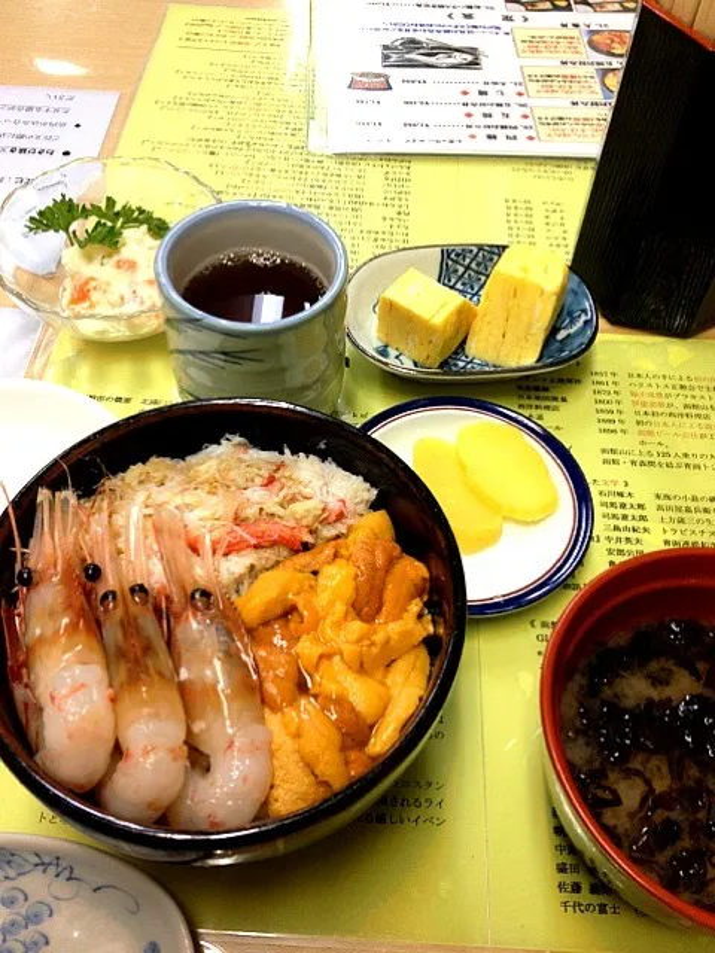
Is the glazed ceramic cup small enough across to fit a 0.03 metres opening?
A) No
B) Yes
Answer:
A
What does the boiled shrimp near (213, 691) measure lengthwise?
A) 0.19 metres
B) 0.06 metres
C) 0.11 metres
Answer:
C
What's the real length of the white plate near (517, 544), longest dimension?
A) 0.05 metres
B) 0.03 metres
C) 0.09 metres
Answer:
C
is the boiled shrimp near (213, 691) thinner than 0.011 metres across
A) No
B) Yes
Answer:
A
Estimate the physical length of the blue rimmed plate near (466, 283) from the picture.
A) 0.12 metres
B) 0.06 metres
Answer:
A
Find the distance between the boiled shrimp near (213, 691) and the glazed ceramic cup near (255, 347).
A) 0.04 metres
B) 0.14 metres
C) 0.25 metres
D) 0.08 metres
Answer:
B
